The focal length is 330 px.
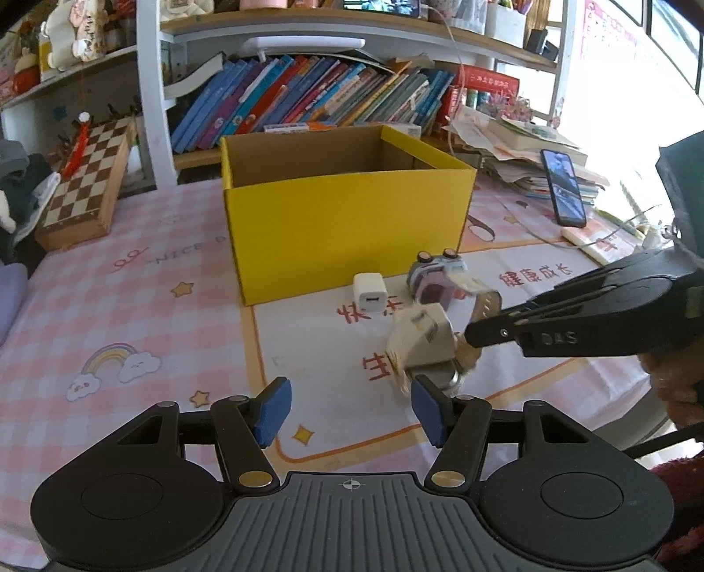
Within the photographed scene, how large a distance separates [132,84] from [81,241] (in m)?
0.500

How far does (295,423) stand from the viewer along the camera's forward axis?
215 mm

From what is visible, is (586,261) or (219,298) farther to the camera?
(586,261)

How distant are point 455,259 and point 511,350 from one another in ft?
0.337

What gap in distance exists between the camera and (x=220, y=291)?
1.033ft

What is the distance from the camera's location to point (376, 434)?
0.698 feet

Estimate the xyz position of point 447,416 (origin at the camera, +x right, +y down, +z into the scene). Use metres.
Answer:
(0.029, 0.035, 0.094)

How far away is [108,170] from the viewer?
1.307ft

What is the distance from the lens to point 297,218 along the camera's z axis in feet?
0.851

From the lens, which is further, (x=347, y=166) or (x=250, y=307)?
(x=347, y=166)

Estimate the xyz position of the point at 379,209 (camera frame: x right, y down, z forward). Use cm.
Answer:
(2.4, -8.3, 28.3)

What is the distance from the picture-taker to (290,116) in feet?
1.971

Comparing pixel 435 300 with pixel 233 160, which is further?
pixel 233 160

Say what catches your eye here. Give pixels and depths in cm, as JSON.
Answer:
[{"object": "watch", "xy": [422, 342], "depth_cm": 20.4}, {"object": "phone", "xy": [563, 186], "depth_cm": 50.4}, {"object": "open yellow cardboard box", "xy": [347, 229], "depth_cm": 28.6}, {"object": "pink patterned mat", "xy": [132, 308], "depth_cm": 28.8}, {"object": "white charger cube", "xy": [371, 291], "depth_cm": 28.9}, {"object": "small blue-purple toy car", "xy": [436, 275], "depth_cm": 29.7}]

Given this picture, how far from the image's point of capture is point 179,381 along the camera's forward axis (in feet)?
0.760

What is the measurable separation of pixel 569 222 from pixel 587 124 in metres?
0.960

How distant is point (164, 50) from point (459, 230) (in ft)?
2.511

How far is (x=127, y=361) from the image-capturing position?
0.785 feet
